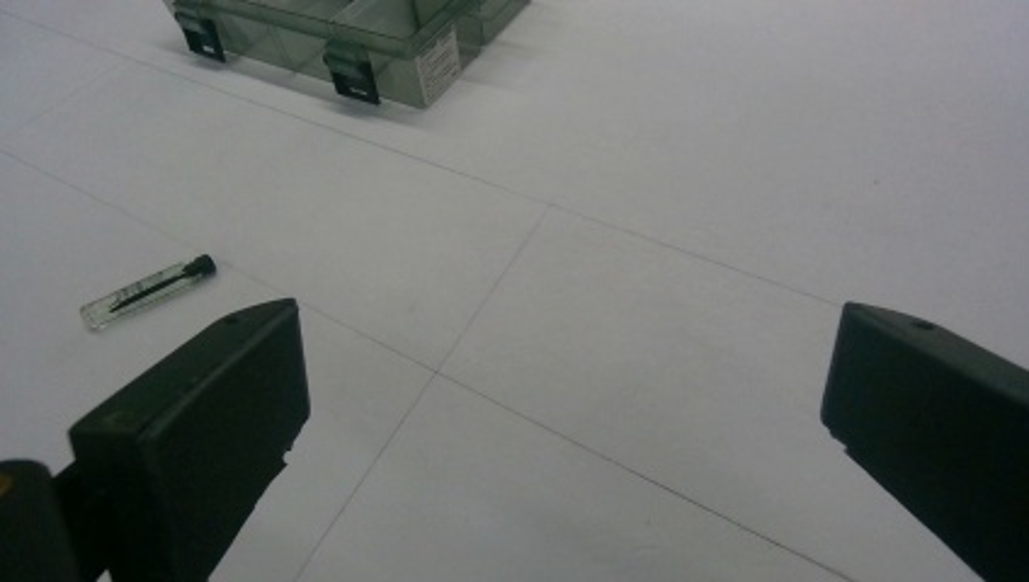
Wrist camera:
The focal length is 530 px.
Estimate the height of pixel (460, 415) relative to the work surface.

It's 0.0 cm up.

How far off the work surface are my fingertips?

The tips are 7.8 cm up.

